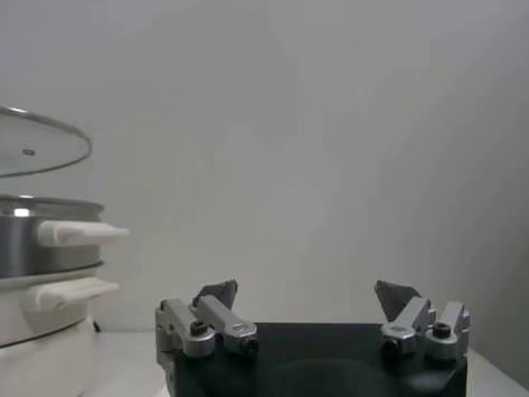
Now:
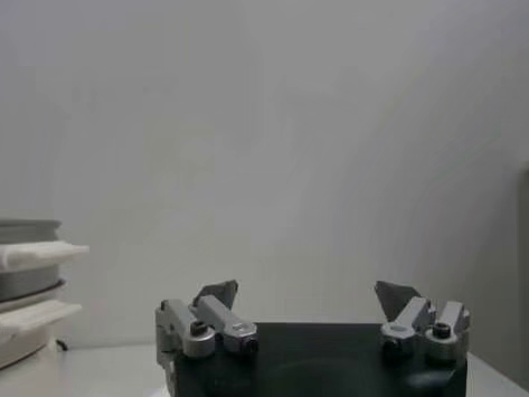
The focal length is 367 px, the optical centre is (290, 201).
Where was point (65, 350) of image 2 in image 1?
[98, 331]
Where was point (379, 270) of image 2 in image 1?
[406, 274]
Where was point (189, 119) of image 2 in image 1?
[227, 116]
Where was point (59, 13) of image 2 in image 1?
[113, 14]
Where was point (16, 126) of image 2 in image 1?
[67, 118]
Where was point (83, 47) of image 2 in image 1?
[132, 45]
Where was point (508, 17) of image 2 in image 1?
out of view
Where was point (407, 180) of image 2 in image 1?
[440, 187]
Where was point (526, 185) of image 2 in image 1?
out of view
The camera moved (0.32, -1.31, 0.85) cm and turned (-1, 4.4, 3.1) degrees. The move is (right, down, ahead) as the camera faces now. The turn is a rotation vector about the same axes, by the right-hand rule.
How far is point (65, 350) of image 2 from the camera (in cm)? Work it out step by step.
Match in image 1: (98, 331)
Lens distortion: small
With the camera's turn undone = (98, 331) rotated by (1, -4.4, -3.1) degrees = (70, 341)
Disparity in y = 341 − 350 = -9 px, too small to triangulate
Estimated depth ≈ 63.8 cm
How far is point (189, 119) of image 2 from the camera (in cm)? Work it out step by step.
Match in image 1: (227, 116)
Lens distortion: small
With the camera's turn undone = (227, 116) rotated by (1, -4.4, -3.1) degrees = (192, 112)
Disparity in y = 112 − 119 = -7 px, too small to triangulate
Estimated depth ≈ 66.7 cm
